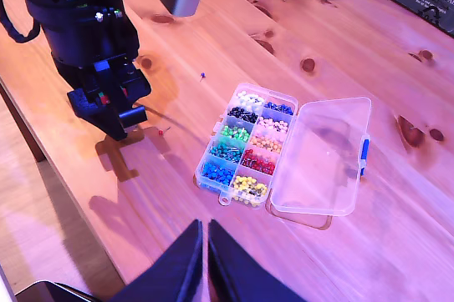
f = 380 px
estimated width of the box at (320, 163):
0.13 m
